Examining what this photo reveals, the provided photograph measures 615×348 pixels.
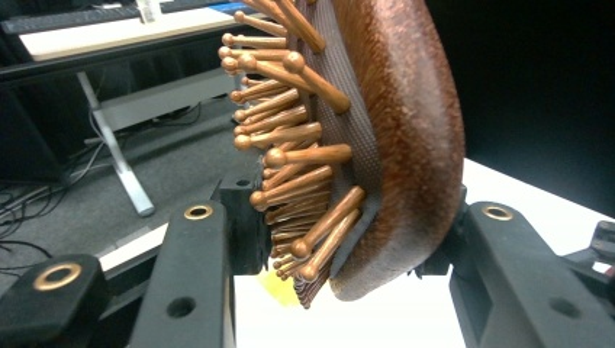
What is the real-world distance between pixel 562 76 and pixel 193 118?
195.9 centimetres

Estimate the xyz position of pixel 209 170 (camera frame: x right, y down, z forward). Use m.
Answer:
(-0.515, -0.021, 1.654)

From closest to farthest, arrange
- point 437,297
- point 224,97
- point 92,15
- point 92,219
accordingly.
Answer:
point 437,297 < point 92,15 < point 92,219 < point 224,97

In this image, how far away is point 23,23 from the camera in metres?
1.056

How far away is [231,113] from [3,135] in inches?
45.95

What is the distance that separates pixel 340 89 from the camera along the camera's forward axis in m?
0.077

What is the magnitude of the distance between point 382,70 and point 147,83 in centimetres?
193.5

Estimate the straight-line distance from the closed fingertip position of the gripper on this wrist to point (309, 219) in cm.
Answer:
2.4

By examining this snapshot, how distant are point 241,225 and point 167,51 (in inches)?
41.16

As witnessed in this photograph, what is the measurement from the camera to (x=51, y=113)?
1525mm

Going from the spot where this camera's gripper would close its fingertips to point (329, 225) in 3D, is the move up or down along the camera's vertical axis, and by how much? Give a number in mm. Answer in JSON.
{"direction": "down", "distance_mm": 17}

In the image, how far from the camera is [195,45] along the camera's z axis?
39.94 inches

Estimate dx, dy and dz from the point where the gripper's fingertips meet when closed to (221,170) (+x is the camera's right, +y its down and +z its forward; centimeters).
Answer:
(-45.9, -1.6, 154.7)

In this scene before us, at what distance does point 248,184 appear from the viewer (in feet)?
0.289

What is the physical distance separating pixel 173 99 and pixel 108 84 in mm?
335

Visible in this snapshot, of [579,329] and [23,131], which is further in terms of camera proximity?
[23,131]

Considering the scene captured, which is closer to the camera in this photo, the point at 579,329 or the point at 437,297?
the point at 579,329

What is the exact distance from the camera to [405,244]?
6.8cm

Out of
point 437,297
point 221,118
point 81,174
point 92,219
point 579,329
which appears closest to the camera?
point 579,329

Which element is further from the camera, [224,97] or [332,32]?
[224,97]

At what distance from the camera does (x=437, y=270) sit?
89mm

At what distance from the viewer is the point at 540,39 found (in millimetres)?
603

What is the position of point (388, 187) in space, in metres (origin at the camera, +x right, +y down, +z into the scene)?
(0.016, 0.003, 0.064)

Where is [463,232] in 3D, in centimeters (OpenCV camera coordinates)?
(4.0, 1.5, 8.1)

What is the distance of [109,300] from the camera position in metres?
0.066

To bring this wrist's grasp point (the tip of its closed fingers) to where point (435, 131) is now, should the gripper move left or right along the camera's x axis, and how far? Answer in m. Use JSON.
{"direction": "right", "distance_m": 0.019}

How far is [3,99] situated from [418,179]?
156.2 centimetres
